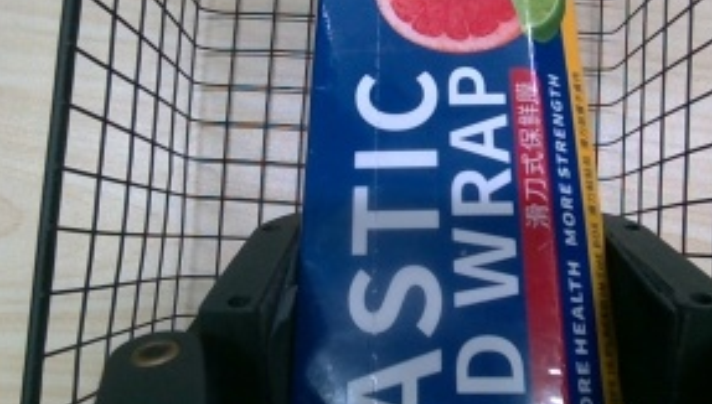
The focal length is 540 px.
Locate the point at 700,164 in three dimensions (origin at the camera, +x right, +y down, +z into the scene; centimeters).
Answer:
(12.2, -1.3, 18.2)

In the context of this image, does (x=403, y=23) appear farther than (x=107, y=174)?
No

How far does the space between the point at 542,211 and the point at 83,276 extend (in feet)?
0.542

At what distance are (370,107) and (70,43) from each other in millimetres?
71

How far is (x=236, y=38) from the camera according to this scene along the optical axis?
0.191 meters

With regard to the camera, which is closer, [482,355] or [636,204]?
[482,355]

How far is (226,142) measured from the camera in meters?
0.188

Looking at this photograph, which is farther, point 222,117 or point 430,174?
point 222,117

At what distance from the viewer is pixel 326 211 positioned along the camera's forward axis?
3.08 inches

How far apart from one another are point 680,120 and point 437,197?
15.2 centimetres

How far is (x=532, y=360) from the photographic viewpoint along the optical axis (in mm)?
67

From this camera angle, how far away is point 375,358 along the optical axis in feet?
0.228

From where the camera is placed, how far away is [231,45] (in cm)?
19.1

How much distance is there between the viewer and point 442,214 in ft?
0.246

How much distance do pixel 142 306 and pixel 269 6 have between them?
11.1cm

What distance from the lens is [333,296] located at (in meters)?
0.074

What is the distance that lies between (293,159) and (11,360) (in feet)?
0.381

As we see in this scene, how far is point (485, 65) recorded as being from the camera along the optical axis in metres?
0.082

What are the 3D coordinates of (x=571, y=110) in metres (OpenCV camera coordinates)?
(0.033, -0.014, 0.080)

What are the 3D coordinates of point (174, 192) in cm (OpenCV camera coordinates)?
(-6.1, -0.3, 18.8)
